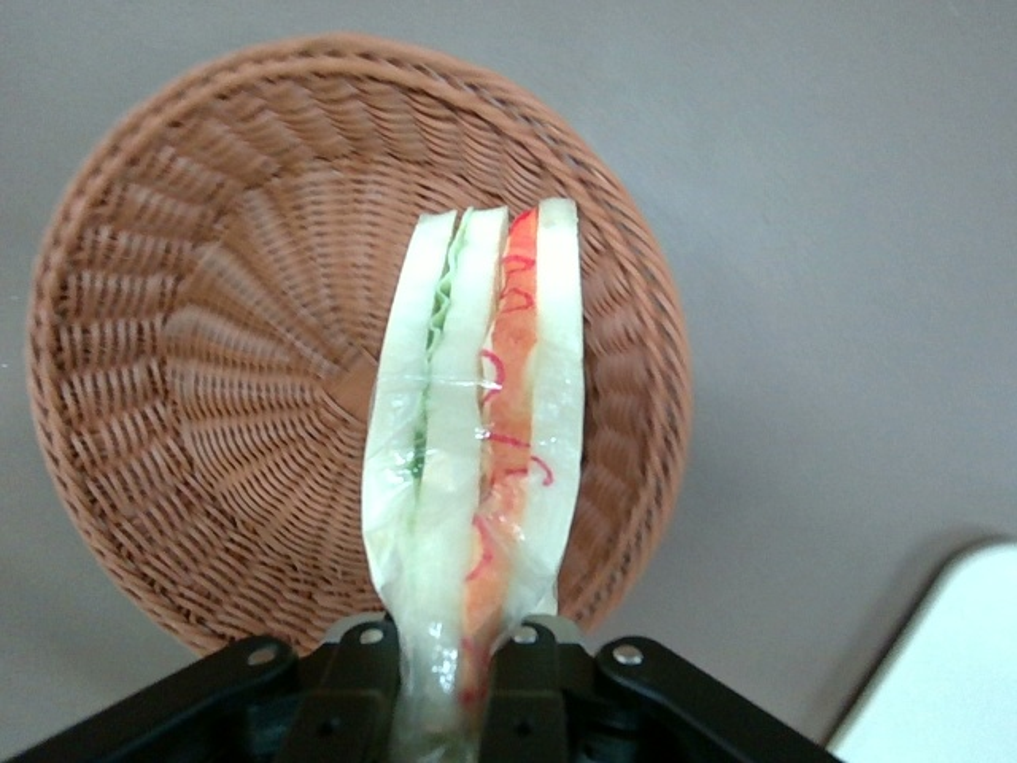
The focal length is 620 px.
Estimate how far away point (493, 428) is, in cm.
14.6
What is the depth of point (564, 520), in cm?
14.0
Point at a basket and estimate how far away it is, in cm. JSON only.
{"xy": [208, 399], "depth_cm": 31.3}
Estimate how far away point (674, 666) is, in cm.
10.6
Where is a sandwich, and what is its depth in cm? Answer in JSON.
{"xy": [477, 461], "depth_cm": 14.3}
